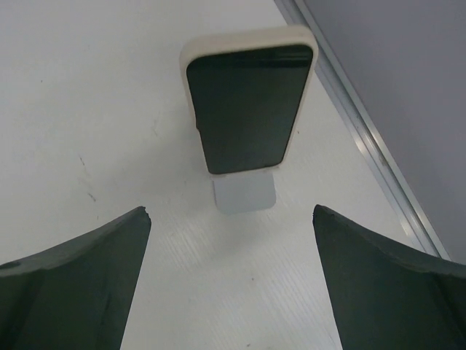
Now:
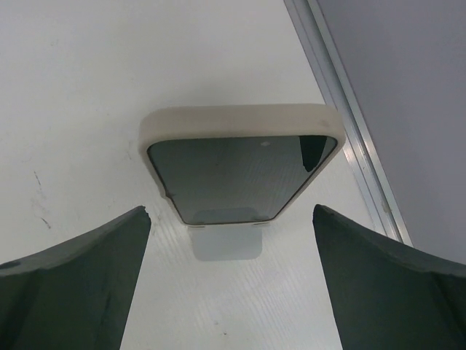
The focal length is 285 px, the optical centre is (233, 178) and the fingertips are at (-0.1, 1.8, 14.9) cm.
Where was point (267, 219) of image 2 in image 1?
[276, 164]
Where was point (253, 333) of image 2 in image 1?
[277, 276]
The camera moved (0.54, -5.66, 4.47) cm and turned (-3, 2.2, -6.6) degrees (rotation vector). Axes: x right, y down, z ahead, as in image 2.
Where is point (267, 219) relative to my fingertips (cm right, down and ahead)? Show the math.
Same point in image 1: (276, 164)
Lens distortion: small
Without the rotation = (276, 164) rotated by (3, -2.2, 6.6) degrees = (267, 154)
Shift in y = 154 − 219 = -65 px
Pixels from centre = 154 − 178 = -24 px
Depth = (focal length × move down − pixels from centre × move ahead) ÷ shift = (285 × (-5.66) − (-24) × 4.47) ÷ (-65) = (-1613.1 − (-107.28)) ÷ (-65) = -1505.82 ÷ (-65) = 23.2 cm
Right of the camera = (x − centre x) × depth ÷ focal length = (267 − 233) × 23.2 ÷ 285 = 2.8 cm
Down from the camera = (y − centre y) × depth ÷ focal length = (219 − 178) × 23.2 ÷ 285 = 3.3 cm
From the fingertips = (right, down, depth) − fingertips = (2.8, 3.3, 23.2) − (-0.1, 1.8, 14.9) = (2.9, 1.5, 8.3) cm
Between the fingers? no
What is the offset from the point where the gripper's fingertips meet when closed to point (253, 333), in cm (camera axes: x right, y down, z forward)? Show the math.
Same point in image 1: (277, 276)
Lens distortion: small
Without the rotation = (277, 276) rotated by (3, -2.2, 6.6) degrees = (255, 263)
Shift in y = 263 − 333 = -70 px
Pixels from centre = 263 − 178 = 85 px
Depth = (focal length × move down − pixels from centre × move ahead) ÷ shift = (285 × (-5.66) − 85 × 4.47) ÷ (-70) = (-1613.1 − 379.95) ÷ (-70) = -1993.05 ÷ (-70) = 28.5 cm
Right of the camera = (x − centre x) × depth ÷ focal length = (253 − 233) × 28.5 ÷ 285 = 2.0 cm
Down from the camera = (y − centre y) × depth ÷ focal length = (333 − 178) × 28.5 ÷ 285 = 15.5 cm
From the fingertips = (right, down, depth) − fingertips = (2.0, 15.5, 28.5) − (-0.1, 1.8, 14.9) = (2.1, 13.7, 13.6) cm
Between the fingers? no
